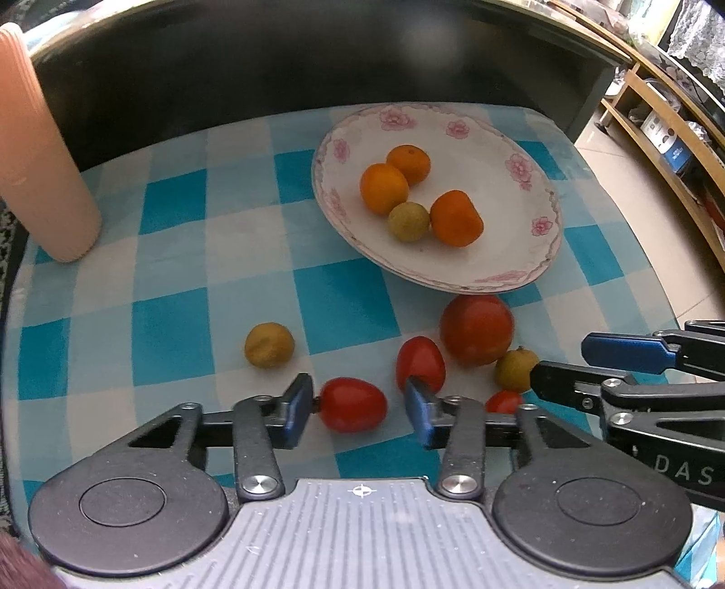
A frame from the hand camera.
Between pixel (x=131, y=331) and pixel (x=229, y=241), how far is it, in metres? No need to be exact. Roughly 0.09 m.
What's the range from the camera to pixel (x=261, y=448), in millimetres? Roughly 76 mm.
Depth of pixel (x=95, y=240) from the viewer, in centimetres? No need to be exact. Roughly 20 cm.
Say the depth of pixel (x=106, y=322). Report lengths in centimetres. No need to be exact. Roughly 18 cm.
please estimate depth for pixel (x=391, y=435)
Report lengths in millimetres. Roughly 176 mm.
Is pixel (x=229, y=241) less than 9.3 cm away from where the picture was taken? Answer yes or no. No.
